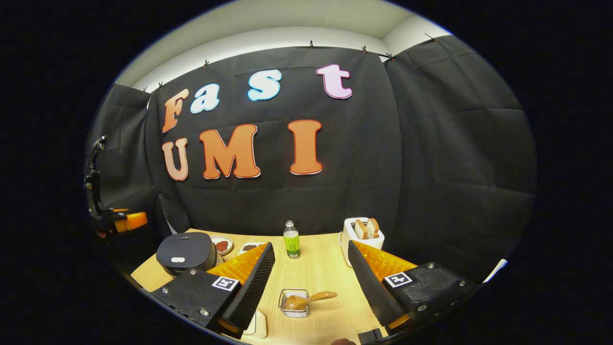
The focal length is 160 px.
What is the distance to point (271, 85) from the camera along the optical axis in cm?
65.6

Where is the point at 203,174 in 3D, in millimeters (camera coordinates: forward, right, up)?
(738, -611, 10)

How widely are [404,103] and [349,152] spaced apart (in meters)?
0.49

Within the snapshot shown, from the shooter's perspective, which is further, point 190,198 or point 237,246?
point 190,198

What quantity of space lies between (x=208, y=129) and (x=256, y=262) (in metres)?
0.87

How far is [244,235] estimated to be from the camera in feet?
2.41

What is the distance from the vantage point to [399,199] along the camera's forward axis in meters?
0.77

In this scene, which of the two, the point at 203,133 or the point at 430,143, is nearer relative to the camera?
the point at 430,143

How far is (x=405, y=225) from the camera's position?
0.70 metres

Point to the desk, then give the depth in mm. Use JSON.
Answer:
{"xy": [321, 273], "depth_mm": 436}

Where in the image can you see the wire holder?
(294, 303)

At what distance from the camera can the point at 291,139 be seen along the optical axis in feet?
2.36

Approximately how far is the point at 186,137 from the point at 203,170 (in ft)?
0.91

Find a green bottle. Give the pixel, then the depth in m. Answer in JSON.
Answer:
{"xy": [290, 241], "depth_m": 0.518}

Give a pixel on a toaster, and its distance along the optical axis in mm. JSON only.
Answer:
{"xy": [349, 234], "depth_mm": 471}

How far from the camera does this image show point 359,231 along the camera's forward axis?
45.7 centimetres

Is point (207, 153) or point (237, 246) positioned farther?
point (207, 153)

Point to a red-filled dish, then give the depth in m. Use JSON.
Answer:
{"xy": [221, 246], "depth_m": 0.588}

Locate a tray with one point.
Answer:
(248, 248)

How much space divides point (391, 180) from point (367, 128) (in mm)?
348

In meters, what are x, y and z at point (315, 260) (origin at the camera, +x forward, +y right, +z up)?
(0.516, 0.026, -0.376)

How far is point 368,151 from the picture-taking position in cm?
74.2

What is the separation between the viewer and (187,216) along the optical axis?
0.79m
